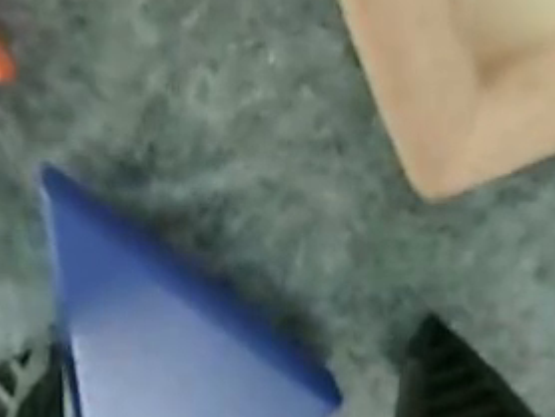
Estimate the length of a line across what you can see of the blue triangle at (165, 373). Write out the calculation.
Physical size ≈ 3.1 cm
Edge pixels: (72, 389), (306, 349)
Size in the image = √((306 − 72)² + (389 − 349)²) = 237 px
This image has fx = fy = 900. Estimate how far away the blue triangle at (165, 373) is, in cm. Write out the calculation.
Depth = focal length × physical size ÷ size in the image = 900 × 3.1 ÷ 237 = 11.8 cm
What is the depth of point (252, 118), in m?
0.110
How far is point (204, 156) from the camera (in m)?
0.112
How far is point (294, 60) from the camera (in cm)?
10.7
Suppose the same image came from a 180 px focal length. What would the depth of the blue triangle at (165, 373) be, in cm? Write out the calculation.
Depth = focal length × physical size ÷ size in the image = 180 × 3.1 ÷ 237 = 2.4 cm
